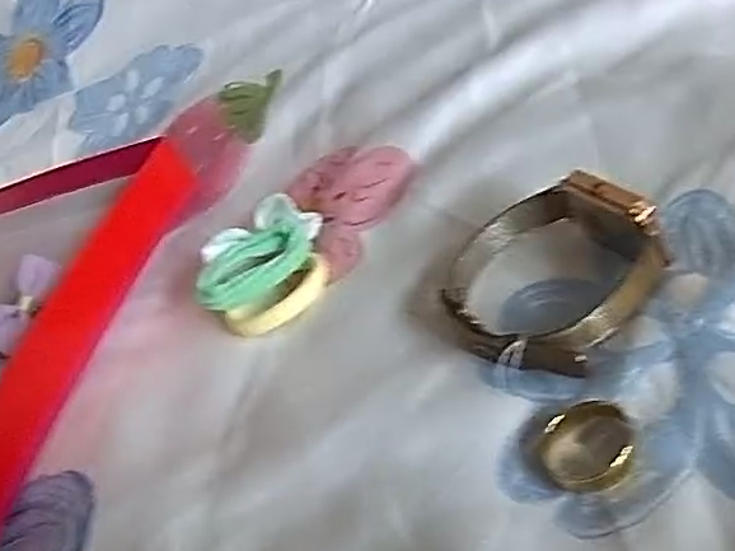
Someone directly in front of the camera, looking back at it, wants to face the watch near (614, 215). Should they turn right or left? left
Does moving the watch near (614, 215) to the image centre require increasing its x-coordinate? no
